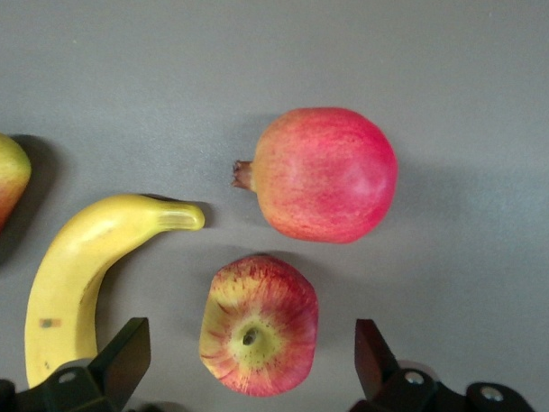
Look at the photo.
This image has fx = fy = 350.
- At which pixel can you see the apple, and how far away, in mm?
- (260, 325), 177 millimeters
- How far are the spot at pixel (173, 389) and the spot at pixel (202, 42) from each other?
- 240 millimeters
